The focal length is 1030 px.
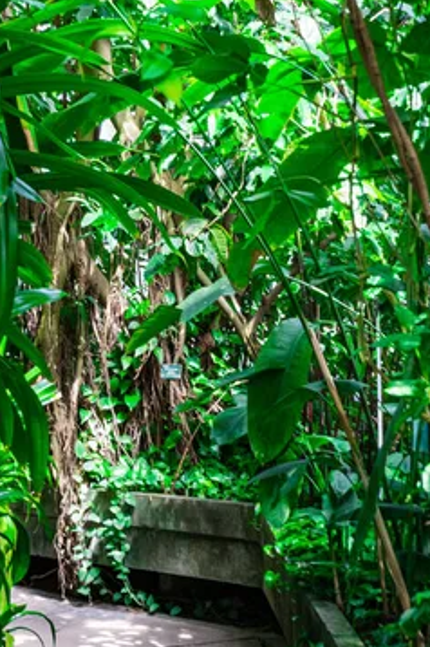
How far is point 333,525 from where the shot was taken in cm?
224

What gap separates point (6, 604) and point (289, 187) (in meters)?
1.31

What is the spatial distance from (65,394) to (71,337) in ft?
0.96

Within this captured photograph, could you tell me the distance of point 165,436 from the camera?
4.91 meters

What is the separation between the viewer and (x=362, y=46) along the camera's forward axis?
118 cm

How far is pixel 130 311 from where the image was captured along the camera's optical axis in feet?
15.9

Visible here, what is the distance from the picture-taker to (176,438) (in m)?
4.72

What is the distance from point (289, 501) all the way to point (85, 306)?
271 centimetres

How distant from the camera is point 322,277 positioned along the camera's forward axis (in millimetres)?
2114

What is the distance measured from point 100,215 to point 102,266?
5.03 ft

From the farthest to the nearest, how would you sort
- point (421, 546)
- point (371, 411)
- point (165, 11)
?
point (371, 411), point (421, 546), point (165, 11)

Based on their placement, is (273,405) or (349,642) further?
(349,642)

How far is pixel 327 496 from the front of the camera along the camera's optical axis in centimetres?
235

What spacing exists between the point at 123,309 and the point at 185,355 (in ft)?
1.21

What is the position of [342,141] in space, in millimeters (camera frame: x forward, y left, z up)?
(1558, -191, 271)

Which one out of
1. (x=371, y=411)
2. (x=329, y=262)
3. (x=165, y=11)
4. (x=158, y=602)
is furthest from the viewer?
(x=158, y=602)

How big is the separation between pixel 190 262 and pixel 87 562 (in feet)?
7.95

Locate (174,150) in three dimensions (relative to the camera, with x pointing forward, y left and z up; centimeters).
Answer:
(234, 9, 39)

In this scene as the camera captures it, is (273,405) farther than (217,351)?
No

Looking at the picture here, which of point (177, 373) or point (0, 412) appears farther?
point (177, 373)

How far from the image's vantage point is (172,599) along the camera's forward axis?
14.3 ft

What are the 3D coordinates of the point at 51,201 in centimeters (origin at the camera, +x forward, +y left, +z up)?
(443, 70, 52)

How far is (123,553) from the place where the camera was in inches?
172
